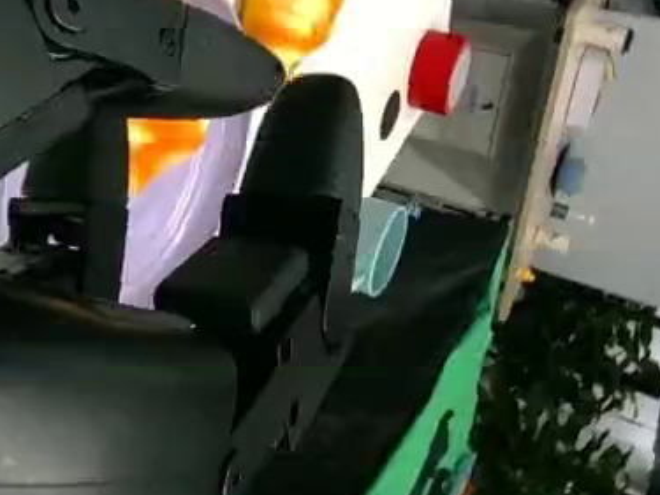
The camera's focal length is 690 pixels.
At what distance from the camera does pixel <599, 198> appear? Roughly is fine. Tell me briefly. -> The camera is 2.5 m from pixel <599, 198>.
Pixel <502, 462> farther than the plate near <196, 199> by? Roughly is fine. Tell me briefly. (Use not visible if it's out of view.) -> Around 3.8 m deeper.
